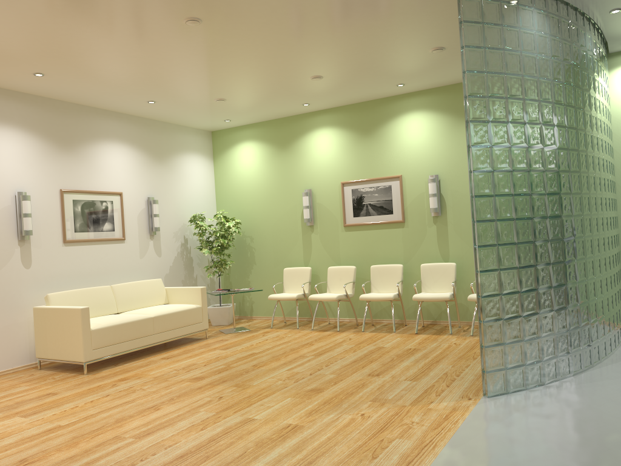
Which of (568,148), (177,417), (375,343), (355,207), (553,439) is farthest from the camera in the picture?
(355,207)

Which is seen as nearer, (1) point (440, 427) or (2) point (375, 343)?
(1) point (440, 427)

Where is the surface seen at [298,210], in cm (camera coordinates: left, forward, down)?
(20, 878, -36)

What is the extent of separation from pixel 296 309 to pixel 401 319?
183cm

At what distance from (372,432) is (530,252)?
2023mm

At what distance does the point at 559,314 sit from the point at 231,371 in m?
3.23

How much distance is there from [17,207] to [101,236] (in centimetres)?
126

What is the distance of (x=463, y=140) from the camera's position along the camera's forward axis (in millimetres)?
7420

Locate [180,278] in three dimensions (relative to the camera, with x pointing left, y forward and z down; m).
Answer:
(2.12, 8.75, 0.73)

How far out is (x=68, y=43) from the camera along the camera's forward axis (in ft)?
16.8

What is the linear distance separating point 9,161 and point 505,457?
6.13m

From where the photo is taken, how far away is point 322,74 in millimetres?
6634

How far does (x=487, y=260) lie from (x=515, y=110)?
4.17 ft

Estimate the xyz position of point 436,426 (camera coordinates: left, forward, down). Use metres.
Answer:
(-0.87, 3.73, 1.34)

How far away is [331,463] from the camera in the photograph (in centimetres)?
322

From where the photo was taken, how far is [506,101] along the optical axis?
14.5 feet

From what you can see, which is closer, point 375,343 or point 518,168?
point 518,168

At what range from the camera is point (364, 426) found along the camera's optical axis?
3802 millimetres

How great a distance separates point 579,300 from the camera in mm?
4834

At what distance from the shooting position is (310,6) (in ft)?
15.3

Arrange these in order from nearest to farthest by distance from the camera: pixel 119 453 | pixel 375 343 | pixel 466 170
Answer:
pixel 119 453, pixel 375 343, pixel 466 170

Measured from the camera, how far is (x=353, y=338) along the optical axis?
699cm

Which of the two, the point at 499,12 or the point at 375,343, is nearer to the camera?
the point at 499,12
